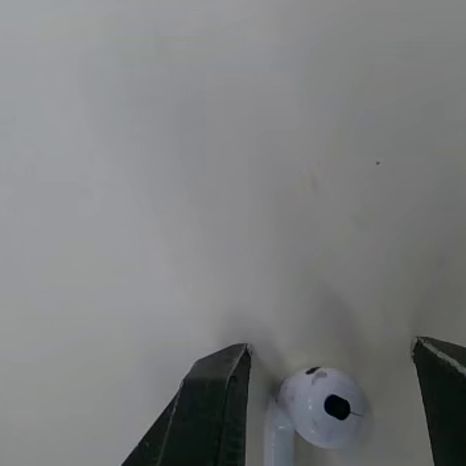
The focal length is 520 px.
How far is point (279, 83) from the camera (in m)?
0.087
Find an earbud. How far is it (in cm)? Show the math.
Position in the image: (318, 404)
Opposite edges: (265, 454), (353, 381)
Apparent size = sqrt((353 - 265)**2 + (454 - 381)**2) = 114 px
True size ~ 2.3 cm
Distance = focal length * true size / apparent size = 520 * 2.3 / 114 = 10.5 cm
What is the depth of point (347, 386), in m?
0.100
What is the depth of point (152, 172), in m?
0.090
